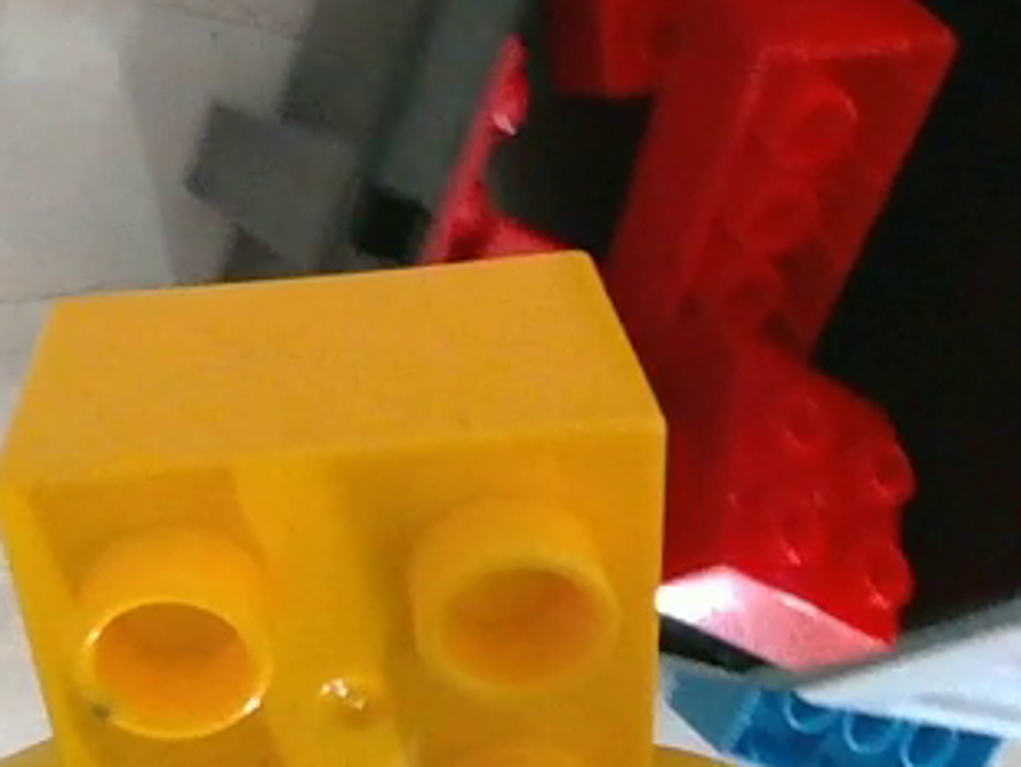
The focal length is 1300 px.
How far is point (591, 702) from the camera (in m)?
0.068
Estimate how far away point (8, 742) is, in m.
0.209
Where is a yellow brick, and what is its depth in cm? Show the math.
Location: (334, 521)
Edges: (53, 716), (654, 663)
Apparent span = √((654 - 53)² + (716 - 663)²) = 603 px
Physical span ≈ 3.1 cm
Distance from the camera = focal length · physical span / apparent span = 1300 · 3.1 / 603 = 6.7 cm
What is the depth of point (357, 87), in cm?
18.4
